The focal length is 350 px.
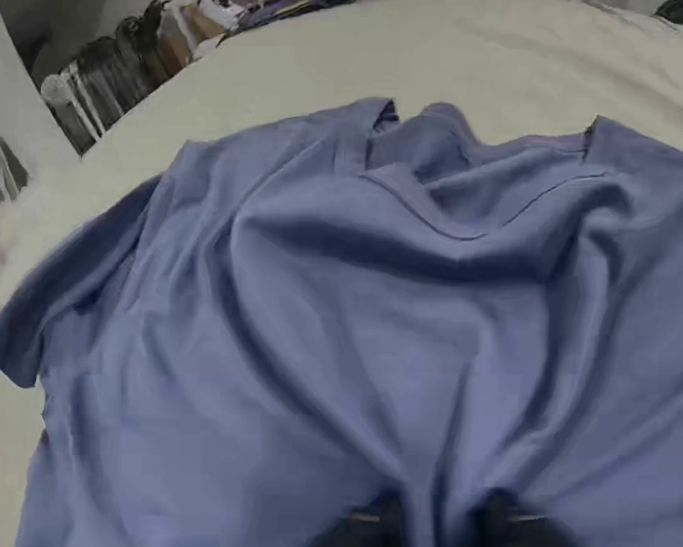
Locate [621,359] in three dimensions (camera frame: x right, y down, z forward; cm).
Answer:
(12.5, 3.6, 12.1)

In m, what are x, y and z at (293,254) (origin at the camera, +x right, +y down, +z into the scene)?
(-0.026, -0.011, 0.192)

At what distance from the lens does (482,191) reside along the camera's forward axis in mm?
193

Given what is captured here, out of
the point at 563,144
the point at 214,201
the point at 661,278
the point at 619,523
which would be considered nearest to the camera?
the point at 619,523

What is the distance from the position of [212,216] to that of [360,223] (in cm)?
11.8

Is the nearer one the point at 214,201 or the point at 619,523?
the point at 619,523

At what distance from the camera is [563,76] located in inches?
9.22

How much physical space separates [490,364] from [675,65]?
44.6 cm

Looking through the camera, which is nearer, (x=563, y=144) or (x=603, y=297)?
(x=603, y=297)

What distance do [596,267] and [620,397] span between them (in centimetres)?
6.5

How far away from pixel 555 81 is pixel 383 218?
8.03 inches

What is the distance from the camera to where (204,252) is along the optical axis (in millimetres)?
222

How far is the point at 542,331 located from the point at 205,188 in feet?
0.827

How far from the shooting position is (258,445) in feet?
0.494

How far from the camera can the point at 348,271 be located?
18.3 centimetres

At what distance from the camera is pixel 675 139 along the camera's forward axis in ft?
0.529

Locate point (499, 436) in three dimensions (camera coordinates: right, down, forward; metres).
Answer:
(0.059, 0.063, 0.116)

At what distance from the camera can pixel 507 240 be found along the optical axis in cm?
15.7

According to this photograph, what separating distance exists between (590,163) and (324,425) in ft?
0.699

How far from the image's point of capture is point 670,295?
4.73 inches

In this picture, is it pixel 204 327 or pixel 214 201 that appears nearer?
pixel 204 327

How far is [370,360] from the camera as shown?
15.5 centimetres

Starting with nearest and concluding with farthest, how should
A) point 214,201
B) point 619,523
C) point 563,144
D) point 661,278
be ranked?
point 619,523 → point 661,278 → point 563,144 → point 214,201
